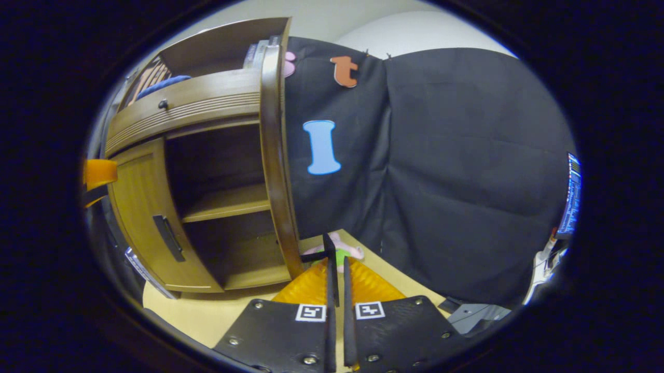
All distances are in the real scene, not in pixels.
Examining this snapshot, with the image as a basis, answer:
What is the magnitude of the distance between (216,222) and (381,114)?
3.634 ft

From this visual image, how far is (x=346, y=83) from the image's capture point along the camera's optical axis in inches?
30.31

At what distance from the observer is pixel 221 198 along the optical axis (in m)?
0.43

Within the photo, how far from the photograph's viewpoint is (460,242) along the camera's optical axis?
650mm

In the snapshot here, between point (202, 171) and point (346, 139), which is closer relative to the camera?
point (202, 171)

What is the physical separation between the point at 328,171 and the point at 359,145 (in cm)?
25.2

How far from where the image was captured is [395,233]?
1120 mm

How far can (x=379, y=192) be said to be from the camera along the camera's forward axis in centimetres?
106.8

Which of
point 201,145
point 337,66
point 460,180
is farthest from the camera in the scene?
point 337,66

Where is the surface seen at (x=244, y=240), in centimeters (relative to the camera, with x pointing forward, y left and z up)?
(66.3, 41.3, -26.2)

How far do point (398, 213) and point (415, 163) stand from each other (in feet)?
1.36

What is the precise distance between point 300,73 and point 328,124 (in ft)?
1.21

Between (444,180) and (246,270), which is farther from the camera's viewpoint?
(444,180)

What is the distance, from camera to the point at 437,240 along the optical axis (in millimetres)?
786

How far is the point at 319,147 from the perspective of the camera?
0.79 m

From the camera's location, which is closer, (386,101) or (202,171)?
(202,171)

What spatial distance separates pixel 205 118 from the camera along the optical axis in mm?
222

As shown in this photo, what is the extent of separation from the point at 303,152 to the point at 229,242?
609 millimetres

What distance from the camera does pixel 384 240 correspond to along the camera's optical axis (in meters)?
1.20

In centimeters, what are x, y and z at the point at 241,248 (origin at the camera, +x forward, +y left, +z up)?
(59.7, 39.3, -28.5)

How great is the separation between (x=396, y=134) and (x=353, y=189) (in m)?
0.47

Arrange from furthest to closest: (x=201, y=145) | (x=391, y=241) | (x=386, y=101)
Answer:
(x=391, y=241) > (x=386, y=101) > (x=201, y=145)

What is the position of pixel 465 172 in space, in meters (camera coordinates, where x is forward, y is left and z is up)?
(0.586, -0.616, 0.094)
